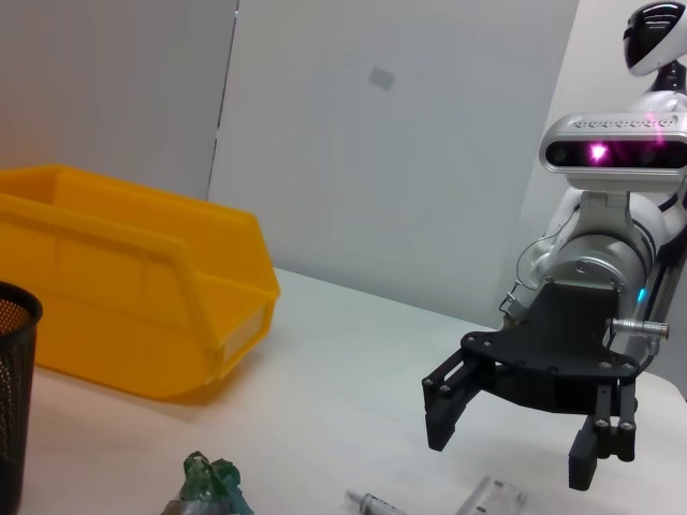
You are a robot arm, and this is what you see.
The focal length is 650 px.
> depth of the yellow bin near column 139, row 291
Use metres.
0.422
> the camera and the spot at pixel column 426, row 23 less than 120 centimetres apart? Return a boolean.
true
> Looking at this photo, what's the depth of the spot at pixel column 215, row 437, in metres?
0.422
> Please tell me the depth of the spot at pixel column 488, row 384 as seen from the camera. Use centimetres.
36.7
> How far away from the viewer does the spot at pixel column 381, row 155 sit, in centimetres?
81.1
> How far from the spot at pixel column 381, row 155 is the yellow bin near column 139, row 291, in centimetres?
45.6
